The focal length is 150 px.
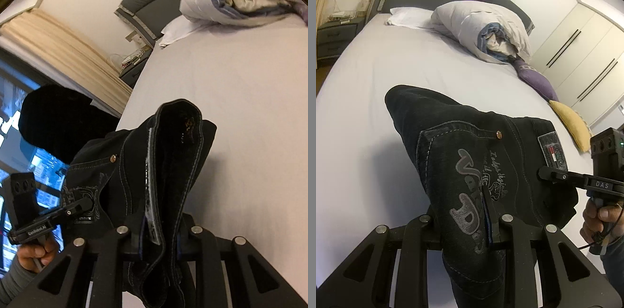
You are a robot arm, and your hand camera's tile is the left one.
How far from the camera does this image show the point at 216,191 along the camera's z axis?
0.17m

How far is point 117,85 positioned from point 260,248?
184.1cm

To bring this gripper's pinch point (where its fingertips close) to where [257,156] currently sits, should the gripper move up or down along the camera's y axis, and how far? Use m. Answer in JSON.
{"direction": "up", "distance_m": 0.045}

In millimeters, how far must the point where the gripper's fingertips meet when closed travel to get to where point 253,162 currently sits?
129

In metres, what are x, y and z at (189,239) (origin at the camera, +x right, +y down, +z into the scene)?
(0.020, 0.048, 0.071)

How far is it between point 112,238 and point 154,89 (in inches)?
20.78

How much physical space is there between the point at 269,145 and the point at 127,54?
2.10 meters

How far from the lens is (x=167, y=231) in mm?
86

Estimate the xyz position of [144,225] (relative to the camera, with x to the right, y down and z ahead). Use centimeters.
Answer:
(-0.6, 4.3, 8.2)

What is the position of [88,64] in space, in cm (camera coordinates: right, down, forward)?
(-75.5, -103.6, 133.6)

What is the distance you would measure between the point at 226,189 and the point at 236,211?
3.2cm

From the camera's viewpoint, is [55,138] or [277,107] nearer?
[277,107]

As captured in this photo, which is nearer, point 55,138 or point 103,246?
point 103,246

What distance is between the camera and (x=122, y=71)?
164.5cm

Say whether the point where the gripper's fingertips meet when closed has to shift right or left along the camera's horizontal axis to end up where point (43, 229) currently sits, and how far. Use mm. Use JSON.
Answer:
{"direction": "left", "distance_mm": 203}

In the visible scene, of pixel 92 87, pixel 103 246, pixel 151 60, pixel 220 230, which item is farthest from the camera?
pixel 92 87

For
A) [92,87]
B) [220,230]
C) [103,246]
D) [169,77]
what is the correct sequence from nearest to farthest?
[103,246] < [220,230] < [169,77] < [92,87]

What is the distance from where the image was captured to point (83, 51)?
129.0cm

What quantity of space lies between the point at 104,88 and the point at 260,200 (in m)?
1.72

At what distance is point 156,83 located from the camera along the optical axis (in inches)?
21.05

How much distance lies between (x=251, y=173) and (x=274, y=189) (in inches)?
1.46

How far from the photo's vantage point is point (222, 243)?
0.214 feet

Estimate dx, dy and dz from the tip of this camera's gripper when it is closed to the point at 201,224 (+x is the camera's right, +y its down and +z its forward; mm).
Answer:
(55, 42, 36)

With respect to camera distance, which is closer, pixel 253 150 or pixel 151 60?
pixel 253 150

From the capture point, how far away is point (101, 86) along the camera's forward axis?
57.27 inches

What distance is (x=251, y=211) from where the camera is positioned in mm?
126

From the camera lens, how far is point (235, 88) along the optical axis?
23.9 centimetres
